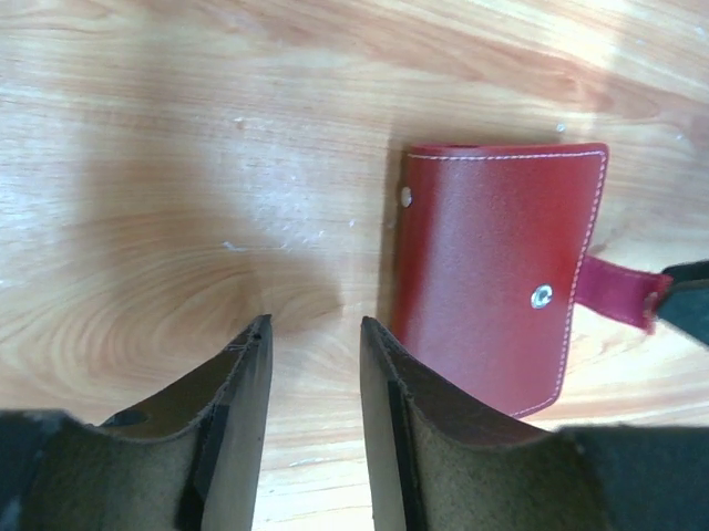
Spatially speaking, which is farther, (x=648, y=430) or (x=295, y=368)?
(x=295, y=368)

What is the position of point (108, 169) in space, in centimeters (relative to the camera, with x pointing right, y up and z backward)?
(-6.3, 2.4, -11.7)

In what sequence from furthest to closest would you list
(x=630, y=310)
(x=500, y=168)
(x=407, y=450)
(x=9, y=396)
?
(x=630, y=310)
(x=500, y=168)
(x=9, y=396)
(x=407, y=450)

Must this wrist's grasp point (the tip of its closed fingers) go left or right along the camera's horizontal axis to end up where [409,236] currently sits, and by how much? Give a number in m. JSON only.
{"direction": "right", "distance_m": 0.030}

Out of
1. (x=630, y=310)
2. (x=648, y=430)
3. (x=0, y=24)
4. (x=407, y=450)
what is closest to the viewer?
(x=648, y=430)

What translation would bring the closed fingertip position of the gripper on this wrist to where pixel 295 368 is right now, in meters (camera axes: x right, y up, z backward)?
(-0.007, -0.016, -0.012)

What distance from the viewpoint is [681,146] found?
21.4cm

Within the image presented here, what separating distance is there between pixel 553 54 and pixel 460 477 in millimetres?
162

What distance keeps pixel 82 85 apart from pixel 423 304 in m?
0.113

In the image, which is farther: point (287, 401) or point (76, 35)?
point (287, 401)

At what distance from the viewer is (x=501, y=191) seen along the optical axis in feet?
0.499

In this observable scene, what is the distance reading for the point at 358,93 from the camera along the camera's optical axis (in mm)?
142

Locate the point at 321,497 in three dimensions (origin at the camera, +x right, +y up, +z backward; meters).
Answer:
(-0.013, -0.090, -0.183)

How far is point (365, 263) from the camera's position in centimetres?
16.0

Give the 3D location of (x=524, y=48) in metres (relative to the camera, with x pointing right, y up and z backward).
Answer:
(0.056, 0.072, -0.163)

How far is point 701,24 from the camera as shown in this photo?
19.7 cm

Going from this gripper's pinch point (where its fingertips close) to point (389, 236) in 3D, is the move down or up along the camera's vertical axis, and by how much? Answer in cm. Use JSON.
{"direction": "up", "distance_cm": 2.9}

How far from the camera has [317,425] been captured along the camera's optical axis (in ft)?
0.563

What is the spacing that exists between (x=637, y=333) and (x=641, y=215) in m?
0.063

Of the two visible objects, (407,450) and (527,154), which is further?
(527,154)

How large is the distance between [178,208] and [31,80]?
0.045 meters

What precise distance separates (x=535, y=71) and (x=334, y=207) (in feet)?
0.281

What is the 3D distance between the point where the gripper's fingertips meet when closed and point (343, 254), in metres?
0.025

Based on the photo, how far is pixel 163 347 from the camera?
0.138 meters

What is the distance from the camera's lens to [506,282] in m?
0.166

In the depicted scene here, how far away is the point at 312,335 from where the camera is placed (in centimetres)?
16.0

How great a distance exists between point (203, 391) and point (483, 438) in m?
0.049
